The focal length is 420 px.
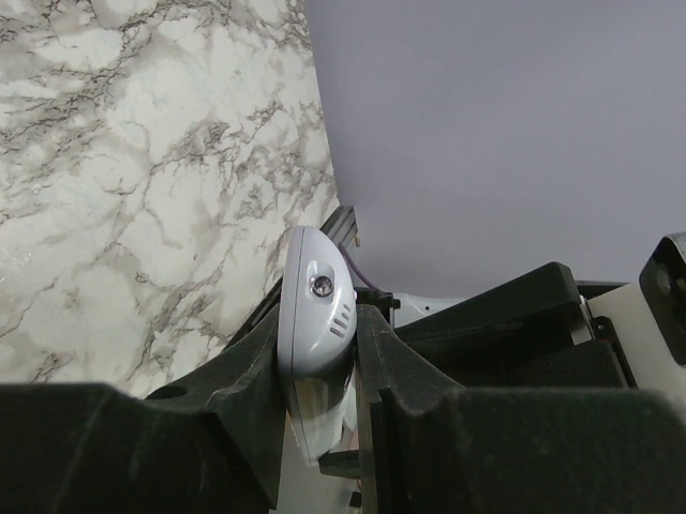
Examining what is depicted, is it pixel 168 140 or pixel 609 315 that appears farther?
pixel 168 140

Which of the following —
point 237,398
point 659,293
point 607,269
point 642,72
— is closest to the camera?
point 237,398

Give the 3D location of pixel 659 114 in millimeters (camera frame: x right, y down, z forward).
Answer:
(462, -219, 611)

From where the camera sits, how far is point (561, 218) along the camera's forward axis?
729mm

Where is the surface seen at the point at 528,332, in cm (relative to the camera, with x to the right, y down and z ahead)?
(8.8, 3.4, 20.1)

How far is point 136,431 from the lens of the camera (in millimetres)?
39

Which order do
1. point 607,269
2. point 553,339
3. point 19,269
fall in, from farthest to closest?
point 607,269 > point 19,269 > point 553,339

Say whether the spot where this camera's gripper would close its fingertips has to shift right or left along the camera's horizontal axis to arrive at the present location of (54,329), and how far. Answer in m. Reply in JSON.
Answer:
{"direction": "left", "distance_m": 0.183}

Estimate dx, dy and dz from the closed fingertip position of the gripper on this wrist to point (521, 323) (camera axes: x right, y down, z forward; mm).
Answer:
(88, 10, 45)

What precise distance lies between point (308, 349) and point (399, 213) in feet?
2.343

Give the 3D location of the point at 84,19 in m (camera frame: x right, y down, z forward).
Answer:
(-0.183, -0.170, 0.290)

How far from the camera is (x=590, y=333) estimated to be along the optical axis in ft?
0.602

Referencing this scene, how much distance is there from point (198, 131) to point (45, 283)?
207mm

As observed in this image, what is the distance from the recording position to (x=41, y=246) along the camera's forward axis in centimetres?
26.2

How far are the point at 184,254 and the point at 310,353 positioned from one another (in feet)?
1.028

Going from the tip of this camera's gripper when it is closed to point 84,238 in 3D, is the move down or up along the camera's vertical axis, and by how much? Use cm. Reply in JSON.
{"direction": "up", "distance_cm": 3.5}

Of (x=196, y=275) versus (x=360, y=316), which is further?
(x=196, y=275)

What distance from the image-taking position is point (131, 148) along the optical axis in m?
0.329

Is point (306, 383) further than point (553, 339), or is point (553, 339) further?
point (553, 339)

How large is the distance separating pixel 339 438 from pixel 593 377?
11.0 centimetres

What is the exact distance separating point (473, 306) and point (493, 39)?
0.573m

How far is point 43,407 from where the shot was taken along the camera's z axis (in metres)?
0.032

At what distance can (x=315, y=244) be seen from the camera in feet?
0.397

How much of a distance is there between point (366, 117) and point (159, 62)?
1.408 ft

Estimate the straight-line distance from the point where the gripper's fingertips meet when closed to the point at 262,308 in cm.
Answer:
38.8

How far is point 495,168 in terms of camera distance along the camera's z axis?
2.347 feet

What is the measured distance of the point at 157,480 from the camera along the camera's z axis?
0.144 ft
